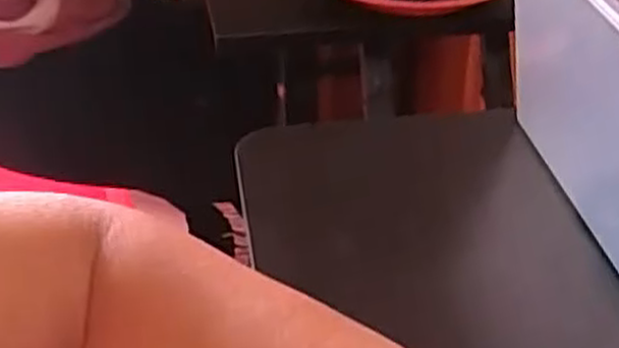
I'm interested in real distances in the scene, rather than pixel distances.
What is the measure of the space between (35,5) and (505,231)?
652mm

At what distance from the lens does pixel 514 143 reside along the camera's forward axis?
1.820 ft

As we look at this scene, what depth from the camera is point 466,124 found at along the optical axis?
22.36 inches

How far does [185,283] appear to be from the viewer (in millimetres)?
275

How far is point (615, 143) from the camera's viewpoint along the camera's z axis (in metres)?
0.454

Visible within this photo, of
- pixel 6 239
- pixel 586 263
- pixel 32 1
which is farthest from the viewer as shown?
pixel 32 1

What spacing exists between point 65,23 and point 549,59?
2.122 ft

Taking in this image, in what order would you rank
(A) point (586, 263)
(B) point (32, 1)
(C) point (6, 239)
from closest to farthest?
(C) point (6, 239)
(A) point (586, 263)
(B) point (32, 1)

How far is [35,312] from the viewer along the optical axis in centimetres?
25.9

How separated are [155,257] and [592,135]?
29.7 centimetres

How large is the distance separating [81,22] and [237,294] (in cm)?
80.2

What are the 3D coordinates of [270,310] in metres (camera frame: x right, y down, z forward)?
(-0.013, 0.046, 0.273)

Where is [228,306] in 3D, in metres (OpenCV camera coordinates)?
(-0.027, 0.044, 0.269)

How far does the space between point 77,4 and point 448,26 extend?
0.494 meters

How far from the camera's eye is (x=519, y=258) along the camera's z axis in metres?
0.495

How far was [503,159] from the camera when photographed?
0.548 meters

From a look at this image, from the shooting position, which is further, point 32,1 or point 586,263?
point 32,1

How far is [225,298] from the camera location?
0.895 ft

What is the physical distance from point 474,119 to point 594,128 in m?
0.111

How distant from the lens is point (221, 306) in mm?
268

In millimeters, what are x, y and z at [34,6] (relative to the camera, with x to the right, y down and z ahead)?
(-311, -189, 941)

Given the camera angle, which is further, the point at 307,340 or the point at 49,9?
the point at 49,9
